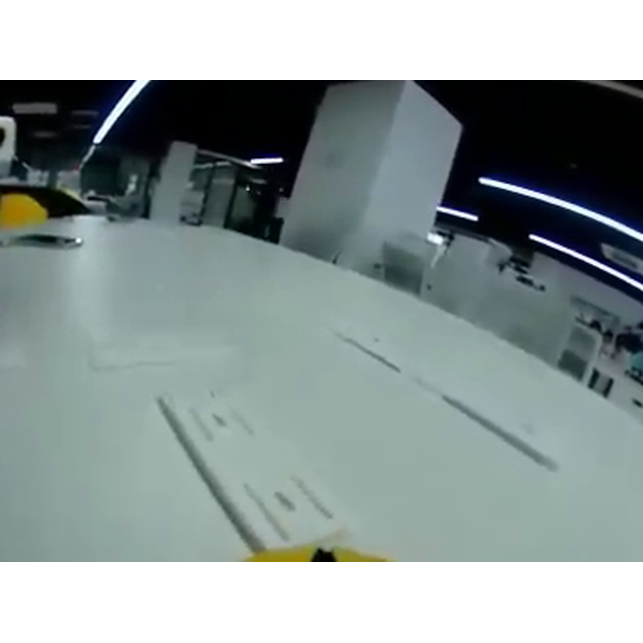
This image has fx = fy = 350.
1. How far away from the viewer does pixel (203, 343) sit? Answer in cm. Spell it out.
Twenty-seven centimetres.
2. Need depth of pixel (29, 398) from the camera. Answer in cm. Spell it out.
Fourteen centimetres.
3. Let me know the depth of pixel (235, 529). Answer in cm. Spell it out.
Eleven centimetres.
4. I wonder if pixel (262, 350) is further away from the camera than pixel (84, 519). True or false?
True.
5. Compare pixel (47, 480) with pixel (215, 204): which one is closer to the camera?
Pixel (47, 480).
